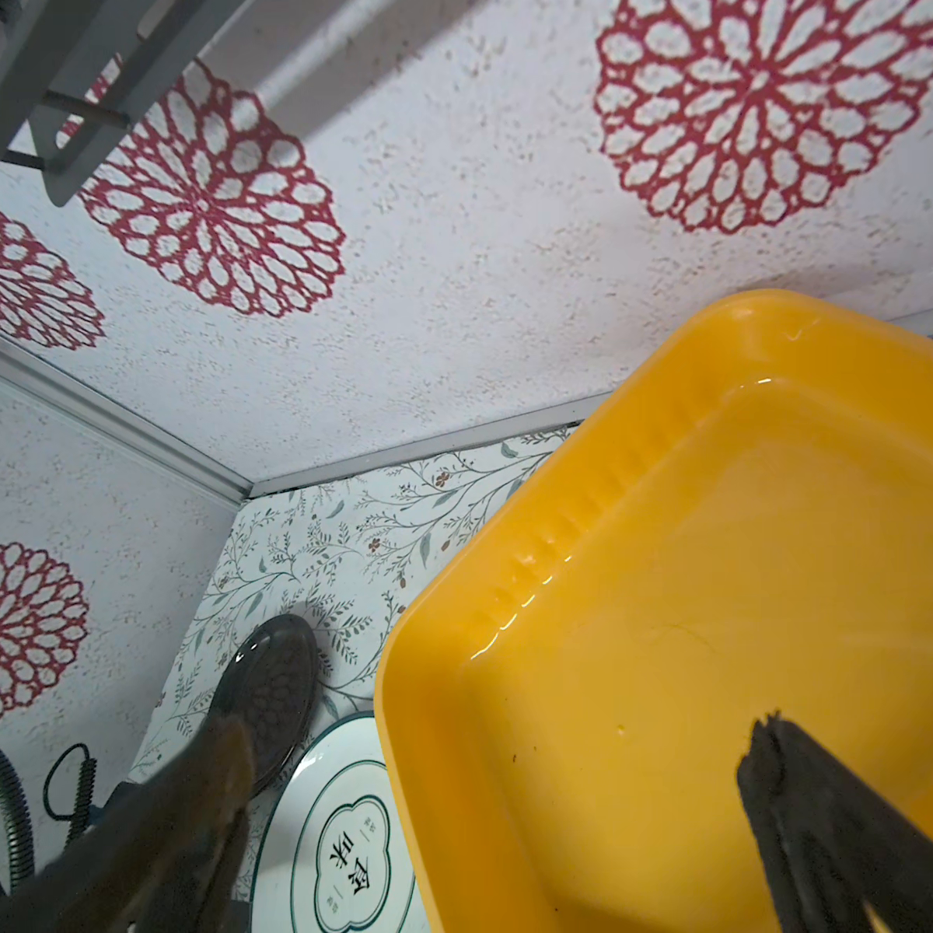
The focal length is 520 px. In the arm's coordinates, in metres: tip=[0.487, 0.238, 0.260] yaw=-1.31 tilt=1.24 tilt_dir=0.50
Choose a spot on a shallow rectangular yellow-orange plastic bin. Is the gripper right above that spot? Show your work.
Shallow rectangular yellow-orange plastic bin: pixel (836, 529)
Spot straight below the gripper: (780, 851)
Error right in the image: about 0.076 m
Error up in the image: about 0.134 m
Image right, in the arm's axes = (cos(yaw), sin(yaw)) = (cos(-1.31), sin(-1.31)) = (0.258, -0.966)
Image up, in the arm's axes = (-sin(yaw), cos(yaw)) = (0.966, 0.258)
Move = error right * image right + error up * image up = 0.076 * (0.258, -0.966) + 0.134 * (0.966, 0.258) = (0.149, -0.039) m
Target = tip + move = (0.487, 0.238) + (0.149, -0.039) = (0.636, 0.199) m
Length of the move = sqrt(0.149^2 + (-0.039)^2) = 0.154 m
Lined up (within 0.02 m)? 0.154 >= 0.02, so no
